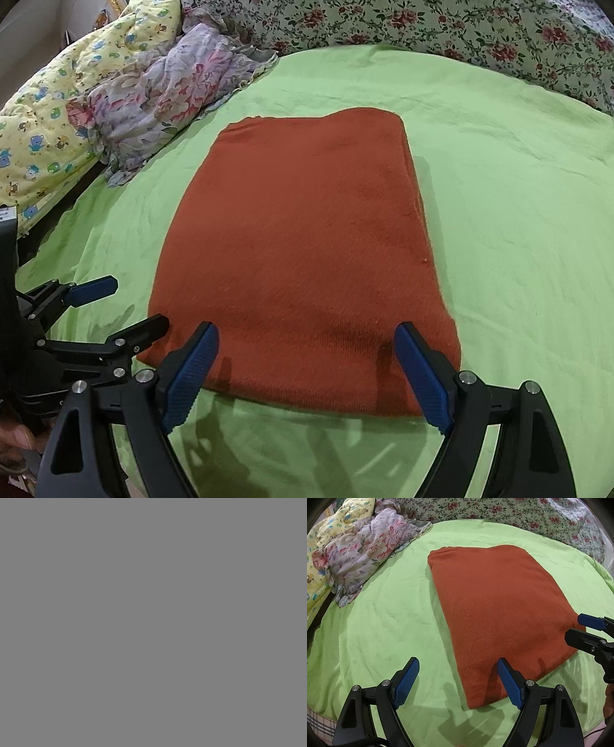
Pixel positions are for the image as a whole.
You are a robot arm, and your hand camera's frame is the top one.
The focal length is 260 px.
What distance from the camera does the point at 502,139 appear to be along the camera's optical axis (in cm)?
21.2

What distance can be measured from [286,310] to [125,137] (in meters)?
0.477

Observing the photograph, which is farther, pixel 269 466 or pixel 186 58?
pixel 186 58

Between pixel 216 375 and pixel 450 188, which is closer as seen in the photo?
pixel 216 375

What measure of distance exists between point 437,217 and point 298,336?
0.490 ft

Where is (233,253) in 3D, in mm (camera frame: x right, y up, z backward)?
(-51, -3, -174)

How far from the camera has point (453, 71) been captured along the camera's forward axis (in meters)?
0.262

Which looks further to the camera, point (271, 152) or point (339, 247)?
point (271, 152)

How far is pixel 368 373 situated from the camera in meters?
0.122

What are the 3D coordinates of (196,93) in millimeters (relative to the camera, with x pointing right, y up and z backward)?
(-212, 300, -388)

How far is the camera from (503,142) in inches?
8.29

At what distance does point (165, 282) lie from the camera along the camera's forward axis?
182mm

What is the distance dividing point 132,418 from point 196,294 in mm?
126

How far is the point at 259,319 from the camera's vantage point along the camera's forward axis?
149mm

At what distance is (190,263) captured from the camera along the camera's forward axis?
18.1 centimetres

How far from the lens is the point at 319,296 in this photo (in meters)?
0.145

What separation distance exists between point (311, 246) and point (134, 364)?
0.189 meters
